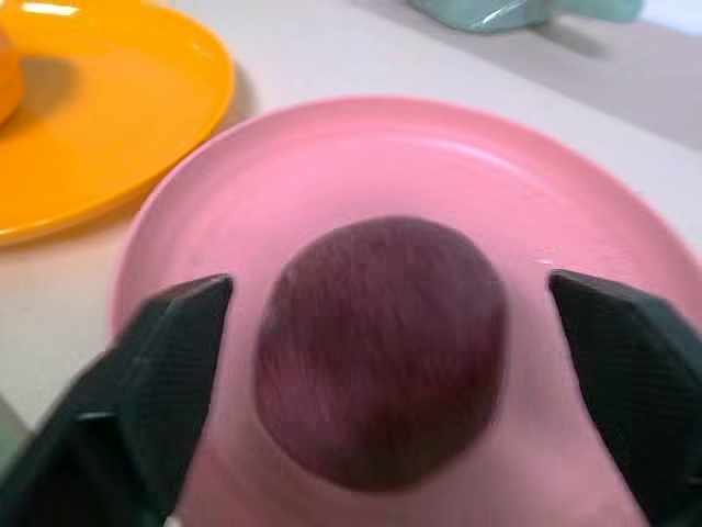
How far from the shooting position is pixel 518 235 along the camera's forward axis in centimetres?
18.5

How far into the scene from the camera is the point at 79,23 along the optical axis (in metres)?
0.25

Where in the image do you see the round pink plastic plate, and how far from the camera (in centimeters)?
[373, 142], 21.2 centimeters

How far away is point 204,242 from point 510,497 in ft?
0.42

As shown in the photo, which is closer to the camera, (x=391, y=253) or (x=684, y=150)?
(x=391, y=253)

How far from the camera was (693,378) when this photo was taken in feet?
0.20

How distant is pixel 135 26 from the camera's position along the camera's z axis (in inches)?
10.04

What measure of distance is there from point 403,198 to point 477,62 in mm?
171

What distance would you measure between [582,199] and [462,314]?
12.9 cm

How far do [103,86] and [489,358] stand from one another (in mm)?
244

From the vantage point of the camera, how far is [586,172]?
19.6 centimetres

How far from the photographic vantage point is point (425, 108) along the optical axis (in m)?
0.22

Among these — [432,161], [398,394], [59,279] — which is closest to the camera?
[398,394]

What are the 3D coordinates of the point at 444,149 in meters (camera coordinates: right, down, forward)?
(0.049, -0.056, 0.214)

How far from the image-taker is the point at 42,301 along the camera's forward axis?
0.15 metres

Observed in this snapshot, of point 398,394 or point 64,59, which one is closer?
point 398,394

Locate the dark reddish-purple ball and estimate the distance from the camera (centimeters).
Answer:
(377, 346), 9.7 centimeters

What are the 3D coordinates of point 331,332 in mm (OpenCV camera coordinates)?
(-3, 16, 100)

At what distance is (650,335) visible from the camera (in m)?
0.07
